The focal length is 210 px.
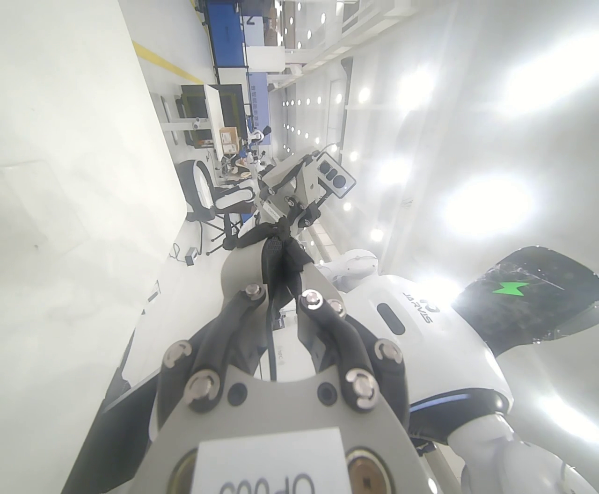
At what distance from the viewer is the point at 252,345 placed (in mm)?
87

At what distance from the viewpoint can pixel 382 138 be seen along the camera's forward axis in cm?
435.3

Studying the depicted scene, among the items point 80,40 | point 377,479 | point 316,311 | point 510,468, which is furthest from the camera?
point 80,40

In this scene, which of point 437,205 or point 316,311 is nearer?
point 316,311

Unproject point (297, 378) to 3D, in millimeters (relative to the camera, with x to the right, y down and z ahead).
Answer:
(17, 234, 368)

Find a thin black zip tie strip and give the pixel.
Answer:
[271, 337]

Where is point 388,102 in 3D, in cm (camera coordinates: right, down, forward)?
(196.1, -279.6, 406.9)

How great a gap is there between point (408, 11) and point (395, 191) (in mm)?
2787

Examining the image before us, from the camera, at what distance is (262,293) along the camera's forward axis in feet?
0.314

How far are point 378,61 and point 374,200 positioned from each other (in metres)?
2.719

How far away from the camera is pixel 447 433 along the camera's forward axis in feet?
1.094

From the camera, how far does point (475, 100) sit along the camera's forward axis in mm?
2809

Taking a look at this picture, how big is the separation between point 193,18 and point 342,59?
10.996 ft

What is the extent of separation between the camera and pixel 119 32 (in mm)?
460

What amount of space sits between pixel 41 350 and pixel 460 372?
1.826 feet

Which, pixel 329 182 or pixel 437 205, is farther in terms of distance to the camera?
pixel 437 205

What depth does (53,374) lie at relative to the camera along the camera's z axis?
23.3 cm

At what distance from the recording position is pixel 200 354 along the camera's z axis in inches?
2.78
